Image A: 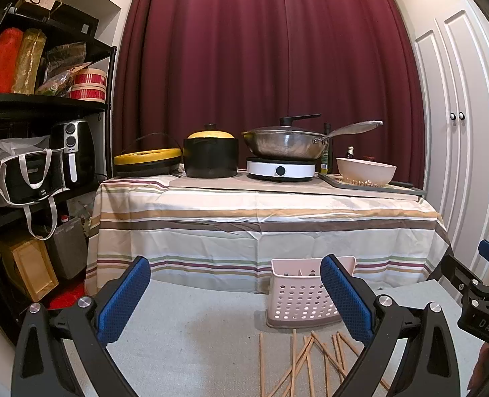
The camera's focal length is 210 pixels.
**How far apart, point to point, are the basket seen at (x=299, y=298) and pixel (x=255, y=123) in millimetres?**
About 871mm apart.

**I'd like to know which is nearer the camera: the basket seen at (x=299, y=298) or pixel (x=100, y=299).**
Should be pixel (x=100, y=299).

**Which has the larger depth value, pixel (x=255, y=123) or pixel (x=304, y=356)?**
The more distant is pixel (x=255, y=123).

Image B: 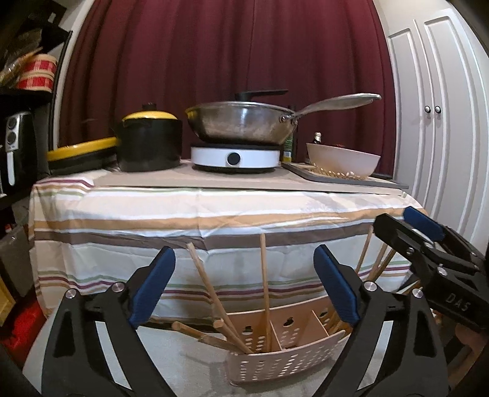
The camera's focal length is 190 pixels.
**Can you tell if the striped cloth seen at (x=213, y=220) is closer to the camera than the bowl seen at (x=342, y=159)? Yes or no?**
yes

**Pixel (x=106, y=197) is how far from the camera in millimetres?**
Pixel (x=106, y=197) sits about 331mm away.

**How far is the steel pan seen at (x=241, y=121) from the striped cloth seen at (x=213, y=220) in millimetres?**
Around 219mm.

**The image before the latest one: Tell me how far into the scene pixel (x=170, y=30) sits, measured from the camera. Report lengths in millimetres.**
Estimated at 876mm.

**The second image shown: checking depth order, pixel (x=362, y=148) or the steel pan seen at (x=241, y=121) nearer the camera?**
The steel pan seen at (x=241, y=121) sits closer.

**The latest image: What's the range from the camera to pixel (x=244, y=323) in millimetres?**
199mm or so.

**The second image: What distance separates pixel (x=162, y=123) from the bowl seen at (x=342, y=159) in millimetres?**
Best guess: 471mm.

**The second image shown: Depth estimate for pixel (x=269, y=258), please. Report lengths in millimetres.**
About 354mm from the camera.

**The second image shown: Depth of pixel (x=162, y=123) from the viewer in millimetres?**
It's roughly 442mm from the lens.

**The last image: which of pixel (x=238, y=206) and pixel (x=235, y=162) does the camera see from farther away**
Pixel (x=235, y=162), by depth.

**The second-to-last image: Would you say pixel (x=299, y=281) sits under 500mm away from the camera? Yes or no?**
yes

